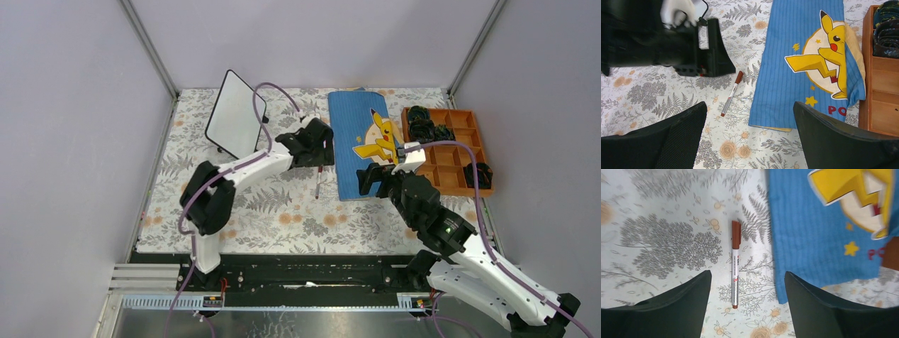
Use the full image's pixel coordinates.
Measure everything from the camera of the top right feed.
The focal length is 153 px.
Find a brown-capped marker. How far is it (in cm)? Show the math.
Position in the image: (731, 93)
Opposite edges: (722, 116), (742, 71)
Size in the image = √((742 - 722)² + (116 - 71)²) = 49 px
Real size ≈ 13.9 cm
Distance from the camera = focal length · real size / size in the image = 153 · 13.9 / 49 = 43.4 cm
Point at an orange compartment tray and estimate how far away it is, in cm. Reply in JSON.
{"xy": [880, 77], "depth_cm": 36.0}
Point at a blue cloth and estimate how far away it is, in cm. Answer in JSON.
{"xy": [797, 70], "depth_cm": 41.1}
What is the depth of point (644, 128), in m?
0.080
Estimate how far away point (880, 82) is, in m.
0.355
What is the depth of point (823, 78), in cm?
38.2
